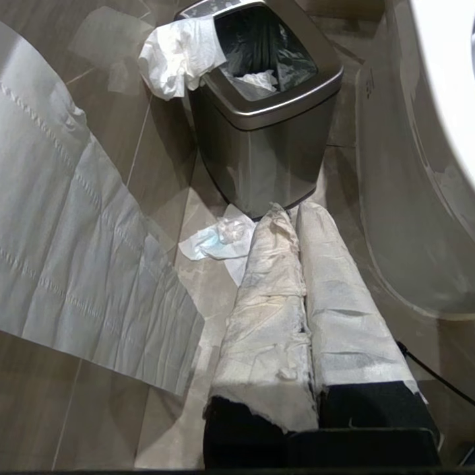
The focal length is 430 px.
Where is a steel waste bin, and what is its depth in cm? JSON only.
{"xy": [262, 132], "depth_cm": 56.8}
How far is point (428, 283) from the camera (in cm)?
65.9
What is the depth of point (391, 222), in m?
0.679
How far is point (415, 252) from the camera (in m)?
0.632
